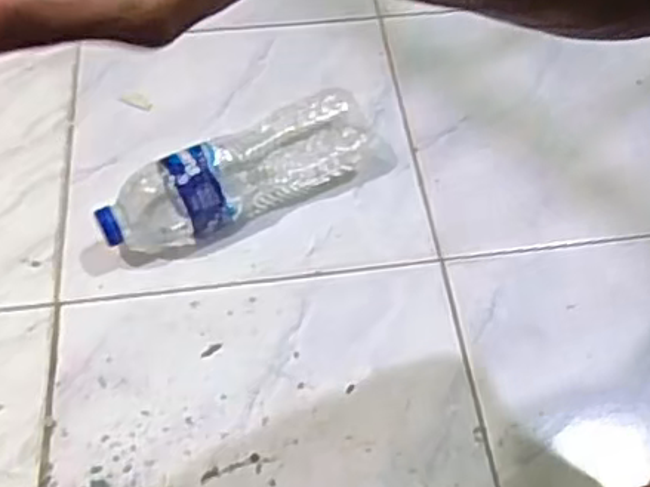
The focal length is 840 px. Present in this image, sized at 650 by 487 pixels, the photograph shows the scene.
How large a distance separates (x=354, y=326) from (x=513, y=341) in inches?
4.75

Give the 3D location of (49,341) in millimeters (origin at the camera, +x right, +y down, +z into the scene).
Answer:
(-201, 71, 641)

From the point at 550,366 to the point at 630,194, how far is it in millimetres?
187

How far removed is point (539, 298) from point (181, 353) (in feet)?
0.910

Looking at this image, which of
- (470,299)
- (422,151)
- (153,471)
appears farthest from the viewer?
(422,151)

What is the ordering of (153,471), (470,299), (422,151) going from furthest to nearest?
(422,151) → (470,299) → (153,471)

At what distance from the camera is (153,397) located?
2.025 feet

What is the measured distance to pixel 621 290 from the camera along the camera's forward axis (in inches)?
26.00

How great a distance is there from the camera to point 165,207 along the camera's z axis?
67.2 centimetres

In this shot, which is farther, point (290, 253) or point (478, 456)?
point (290, 253)

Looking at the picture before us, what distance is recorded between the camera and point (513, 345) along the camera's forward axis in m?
0.636

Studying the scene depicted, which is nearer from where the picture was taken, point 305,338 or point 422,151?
point 305,338

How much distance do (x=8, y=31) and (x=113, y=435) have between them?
1.336 ft

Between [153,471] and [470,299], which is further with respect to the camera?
[470,299]

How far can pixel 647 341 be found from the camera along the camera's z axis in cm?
63.3

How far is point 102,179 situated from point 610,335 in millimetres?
433

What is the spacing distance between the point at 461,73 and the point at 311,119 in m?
0.151

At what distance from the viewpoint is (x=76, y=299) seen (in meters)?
0.665

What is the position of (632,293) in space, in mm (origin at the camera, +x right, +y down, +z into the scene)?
(244, 40, 658)

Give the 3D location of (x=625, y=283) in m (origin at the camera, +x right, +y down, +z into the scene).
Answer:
(0.241, 0.032, 0.665)

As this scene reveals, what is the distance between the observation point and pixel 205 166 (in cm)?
66.2

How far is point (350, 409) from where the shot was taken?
0.611 meters

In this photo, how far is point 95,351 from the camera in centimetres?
64.1
